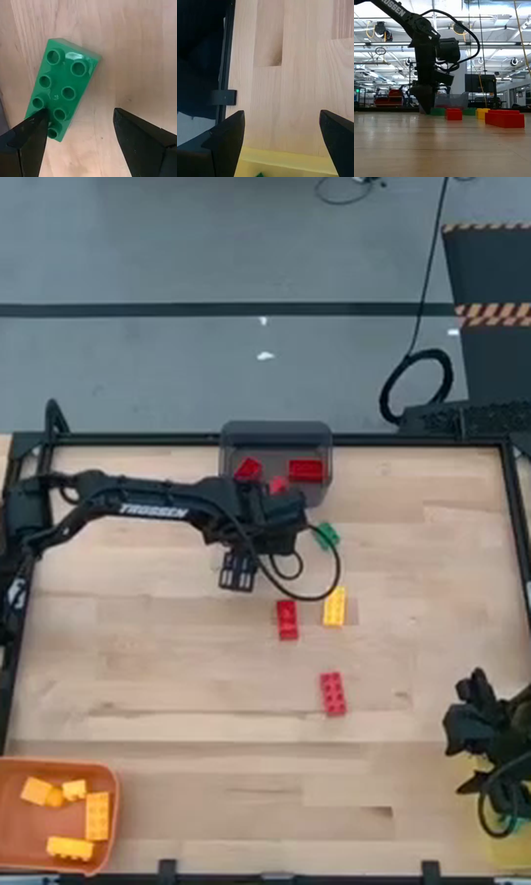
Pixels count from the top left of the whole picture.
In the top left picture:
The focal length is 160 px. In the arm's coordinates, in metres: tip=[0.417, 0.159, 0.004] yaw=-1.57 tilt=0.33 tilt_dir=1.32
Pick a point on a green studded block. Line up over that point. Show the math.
Green studded block: pixel (62, 88)
Where the gripper would land: (83, 115)
Gap right in the picture ≈ -0.010 m
Gap up in the picture ≈ 0.022 m
Picture right, in the arm's axes = (cos(yaw), sin(yaw)) = (cos(-1.57), sin(-1.57)) = (0.001, -1.000)
Picture up, in the arm's axes = (-sin(yaw), cos(yaw)) = (1.000, 0.001)
Move = gap right × picture right + gap up × picture up = -0.010 × (0.001, -1.000) + 0.022 × (1.000, 0.001) = (0.022, 0.010) m
Target = tip + move = (0.417, 0.159) + (0.022, 0.010) = (0.439, 0.169) m
Length of the move = √(0.022² + 0.010²) = 0.024 m
Lined up to begin with (within 0.02 m)? 0.024 ≥ 0.02, so no
